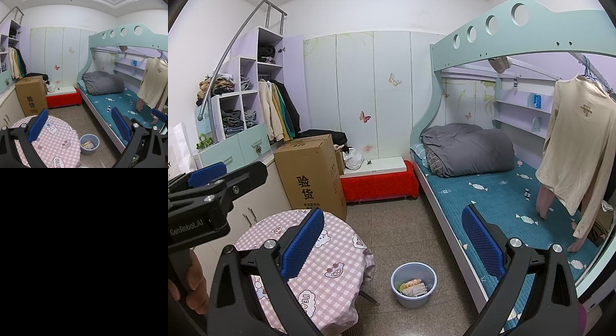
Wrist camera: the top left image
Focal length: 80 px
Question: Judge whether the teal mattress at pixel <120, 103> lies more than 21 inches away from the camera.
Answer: yes

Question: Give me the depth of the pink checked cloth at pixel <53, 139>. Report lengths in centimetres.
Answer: 38.2

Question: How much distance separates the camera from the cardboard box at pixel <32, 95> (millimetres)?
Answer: 1026

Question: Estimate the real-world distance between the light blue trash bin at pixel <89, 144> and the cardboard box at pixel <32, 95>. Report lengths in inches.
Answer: 43.3

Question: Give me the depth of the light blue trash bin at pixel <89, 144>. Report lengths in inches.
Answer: 33.6

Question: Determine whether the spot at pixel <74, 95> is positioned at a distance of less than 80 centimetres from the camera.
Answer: no

